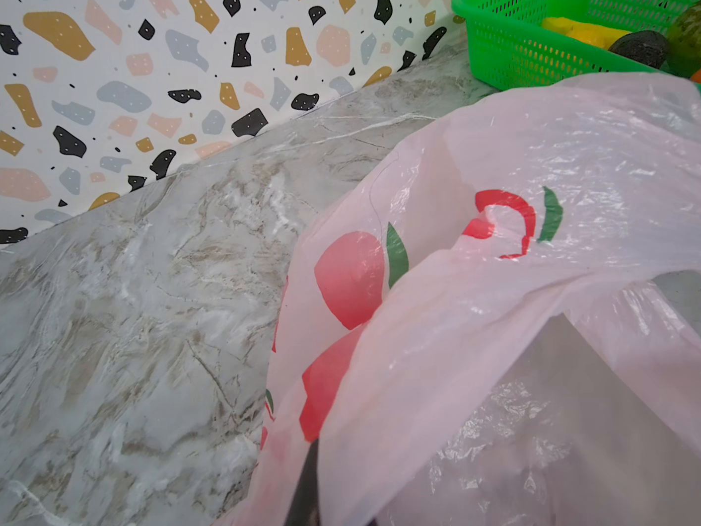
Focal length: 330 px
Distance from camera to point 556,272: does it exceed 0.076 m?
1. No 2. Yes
2. Yes
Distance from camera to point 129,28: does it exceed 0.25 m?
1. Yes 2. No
1. Yes
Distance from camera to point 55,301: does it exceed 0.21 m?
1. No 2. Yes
2. Yes
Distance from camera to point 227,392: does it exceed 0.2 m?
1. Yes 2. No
1. Yes
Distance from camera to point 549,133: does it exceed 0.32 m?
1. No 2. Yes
1. No
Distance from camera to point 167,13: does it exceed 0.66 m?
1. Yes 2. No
2. No
